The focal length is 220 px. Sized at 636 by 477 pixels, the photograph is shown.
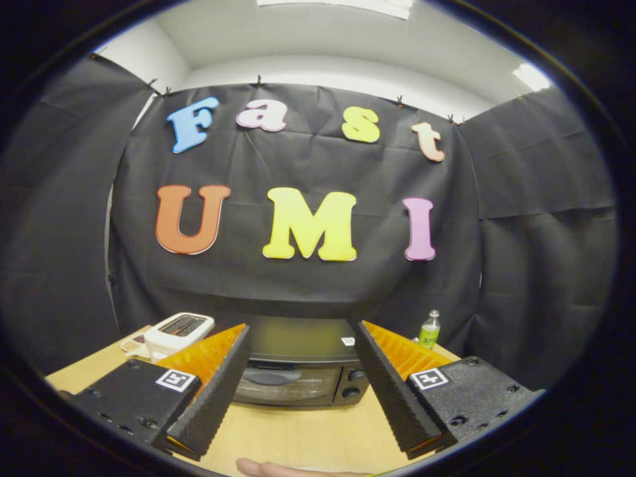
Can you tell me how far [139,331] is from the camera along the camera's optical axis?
0.56 meters

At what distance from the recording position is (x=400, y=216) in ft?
2.96

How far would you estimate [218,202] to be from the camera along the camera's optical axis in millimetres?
814

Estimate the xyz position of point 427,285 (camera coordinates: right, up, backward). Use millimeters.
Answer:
(496, -233, -867)

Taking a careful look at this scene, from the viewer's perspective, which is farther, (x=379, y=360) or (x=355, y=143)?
(x=355, y=143)

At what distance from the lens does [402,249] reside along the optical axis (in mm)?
857

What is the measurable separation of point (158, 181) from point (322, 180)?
771 mm

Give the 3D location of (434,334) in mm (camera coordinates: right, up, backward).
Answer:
(361, -327, -526)

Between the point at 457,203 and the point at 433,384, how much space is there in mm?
1203

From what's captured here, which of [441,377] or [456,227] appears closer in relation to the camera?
[441,377]

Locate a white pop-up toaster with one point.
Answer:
(178, 331)

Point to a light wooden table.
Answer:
(299, 433)

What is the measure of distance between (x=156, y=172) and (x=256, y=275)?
0.75 meters

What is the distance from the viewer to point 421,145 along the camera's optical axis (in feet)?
3.39

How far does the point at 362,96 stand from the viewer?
41.29 inches

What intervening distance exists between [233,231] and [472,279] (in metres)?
1.18

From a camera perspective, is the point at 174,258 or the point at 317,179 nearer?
the point at 174,258

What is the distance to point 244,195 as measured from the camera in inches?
33.19

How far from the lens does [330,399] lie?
32.9cm

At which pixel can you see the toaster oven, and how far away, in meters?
(299, 368), 0.324 meters
